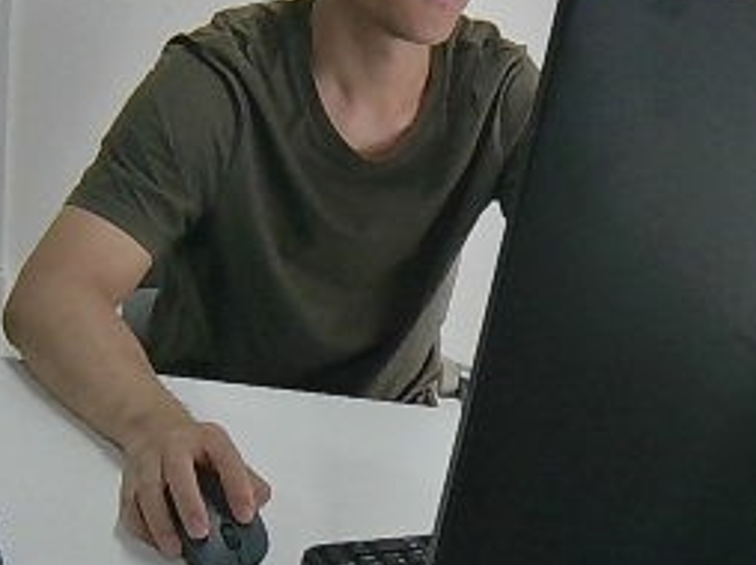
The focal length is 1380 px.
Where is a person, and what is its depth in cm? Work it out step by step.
Position in the image: (311, 182)
Edge pixels: (156, 59), (466, 238)
Apparent size = √((466 − 156)² + (238 − 59)²) = 358 px
True size ≈ 35.1 cm
Distance = focal length × true size ÷ apparent size = 1380 × 35.1 ÷ 358 = 135.3 cm
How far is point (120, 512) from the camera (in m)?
0.96
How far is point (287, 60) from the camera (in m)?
1.32
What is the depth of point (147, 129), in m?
1.26
